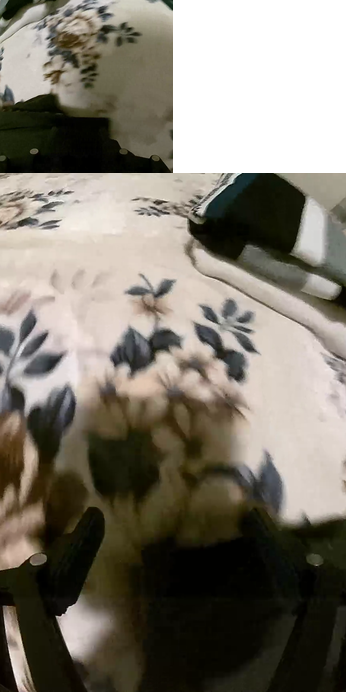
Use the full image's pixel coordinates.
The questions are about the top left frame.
**Please determine whether the point at x=45, y=97 is closer to the camera than the point at x=147, y=125.**
no

**Please determine whether the point at x=148, y=99 is closer to the camera than the point at x=140, y=28.**
yes

**Please determine whether the point at x=159, y=106 is closer to the camera than the point at x=51, y=99.**
yes

**Depth estimate for the point at x=96, y=115, please. No need to be exact. Reply in plain English.**
The point at x=96, y=115 lies at roughly 174 mm from the camera.

**Roughly how far is the point at x=147, y=125 from the point at x=159, y=106 in the actual scene? No need to be exact. Reply in plain English.**
From the point at x=147, y=125 to the point at x=159, y=106 it is 37 mm.

